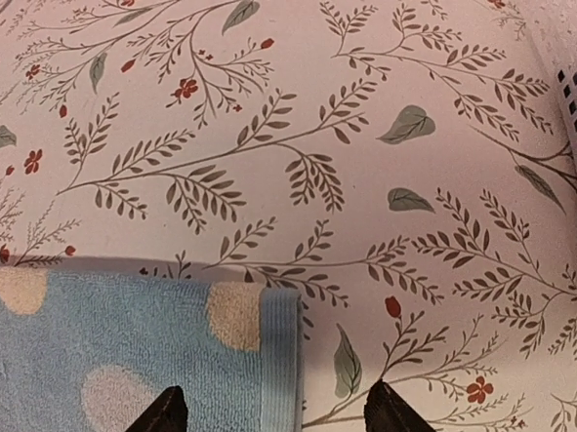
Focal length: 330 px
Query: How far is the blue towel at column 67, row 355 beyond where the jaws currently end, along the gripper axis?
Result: 38 mm
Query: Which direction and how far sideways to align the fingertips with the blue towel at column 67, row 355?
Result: 106 mm left
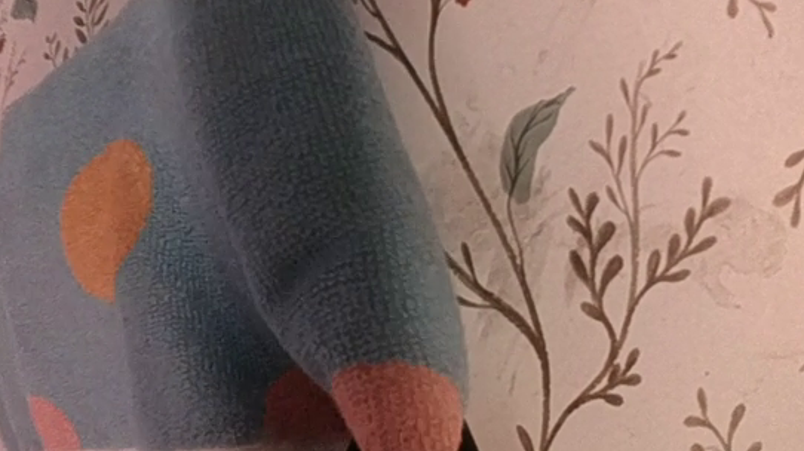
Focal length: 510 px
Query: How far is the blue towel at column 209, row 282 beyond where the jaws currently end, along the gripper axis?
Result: 20 mm
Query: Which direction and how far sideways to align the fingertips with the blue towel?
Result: 44 mm left
